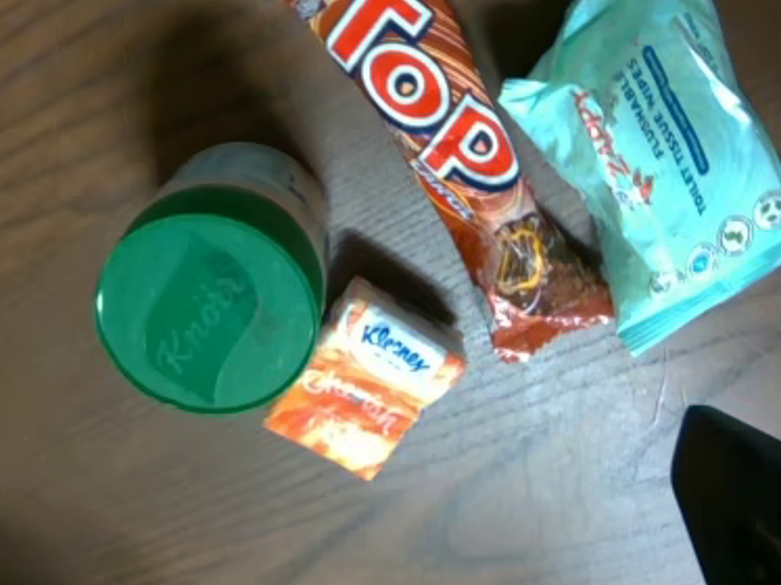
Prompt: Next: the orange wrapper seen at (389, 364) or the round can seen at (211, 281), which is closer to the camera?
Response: the round can

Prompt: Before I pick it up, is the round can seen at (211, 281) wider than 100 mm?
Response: no

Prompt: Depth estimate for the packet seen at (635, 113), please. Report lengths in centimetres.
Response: approx. 21.0 cm

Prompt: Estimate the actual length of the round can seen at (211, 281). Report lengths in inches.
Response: approx. 3.7 in

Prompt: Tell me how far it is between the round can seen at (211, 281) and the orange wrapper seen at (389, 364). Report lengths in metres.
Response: approx. 0.092 m

